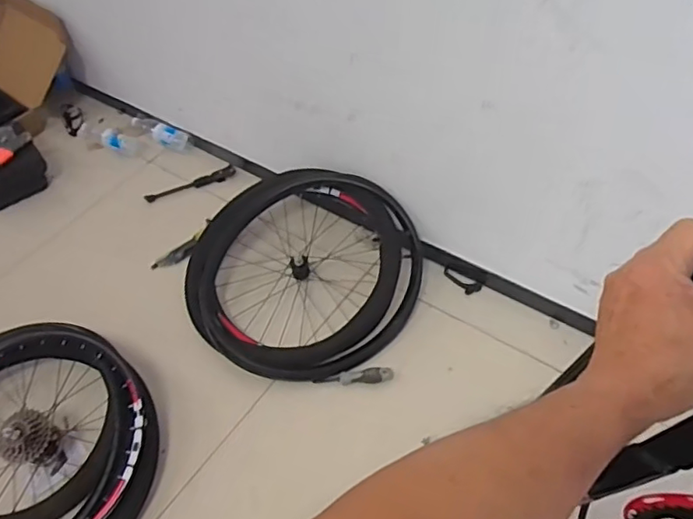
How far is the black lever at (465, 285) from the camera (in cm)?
143.3
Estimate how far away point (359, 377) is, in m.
1.275
